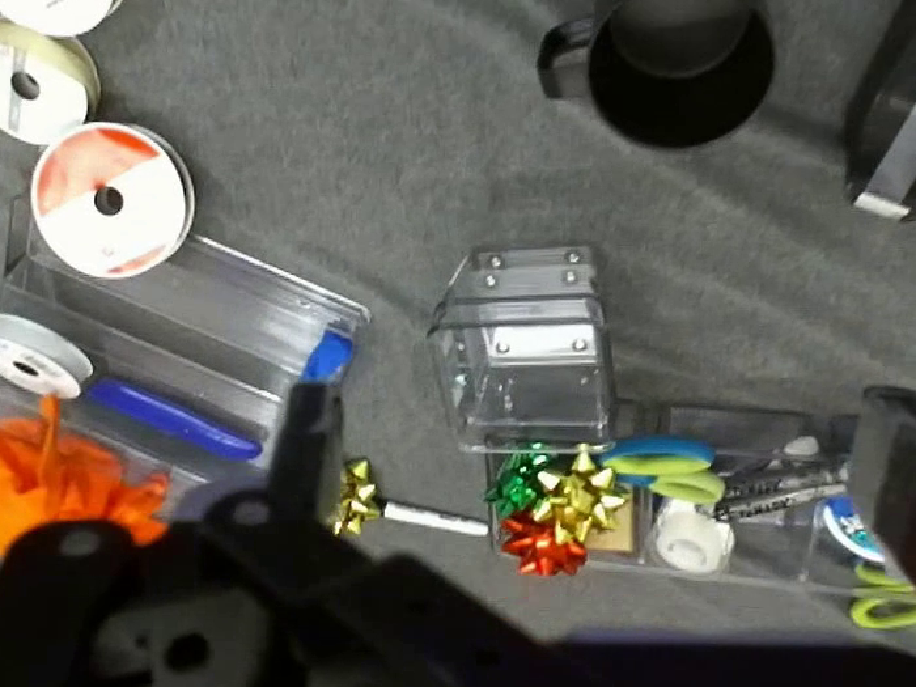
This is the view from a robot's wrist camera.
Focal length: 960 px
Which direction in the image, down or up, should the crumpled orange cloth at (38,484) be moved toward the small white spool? up
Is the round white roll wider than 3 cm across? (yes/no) yes
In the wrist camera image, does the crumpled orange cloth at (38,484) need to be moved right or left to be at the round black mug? right
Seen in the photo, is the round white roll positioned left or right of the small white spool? right
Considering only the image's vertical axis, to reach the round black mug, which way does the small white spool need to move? up
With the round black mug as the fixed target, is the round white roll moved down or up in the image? up
